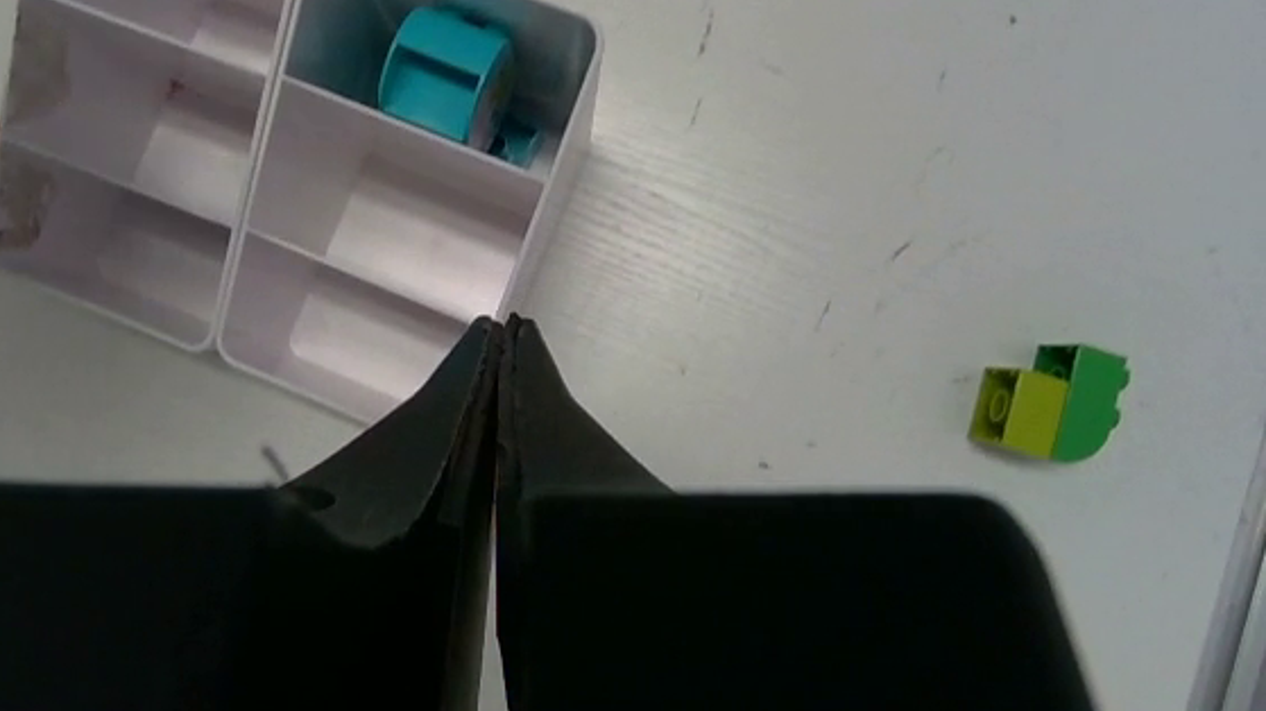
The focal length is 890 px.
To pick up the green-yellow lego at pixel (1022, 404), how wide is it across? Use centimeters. Just about 3.6 centimeters.
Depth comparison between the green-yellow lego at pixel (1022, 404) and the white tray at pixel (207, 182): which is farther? I'd go with the white tray.
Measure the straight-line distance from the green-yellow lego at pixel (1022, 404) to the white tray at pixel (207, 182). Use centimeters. Roughly 35.4 centimeters.
